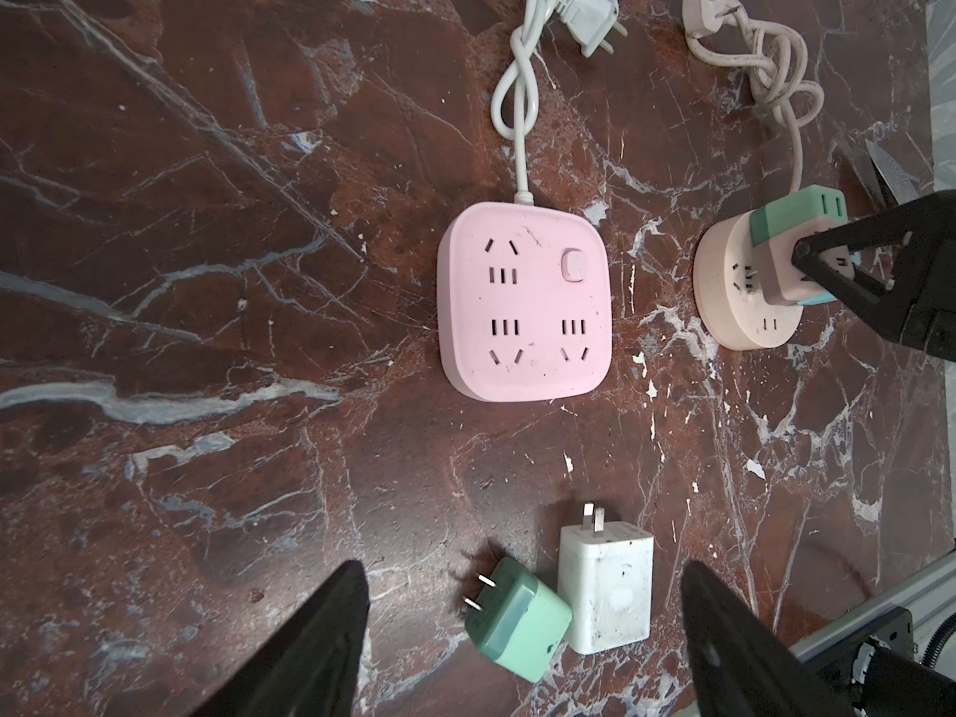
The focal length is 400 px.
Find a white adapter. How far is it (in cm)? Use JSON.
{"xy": [604, 551], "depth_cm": 23.1}
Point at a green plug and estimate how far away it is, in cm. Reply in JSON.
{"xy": [517, 618], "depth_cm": 20.9}
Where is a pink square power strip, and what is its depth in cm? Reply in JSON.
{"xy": [521, 279], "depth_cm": 21.3}
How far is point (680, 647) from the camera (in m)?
0.296
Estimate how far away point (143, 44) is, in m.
0.169
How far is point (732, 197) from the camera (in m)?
0.341
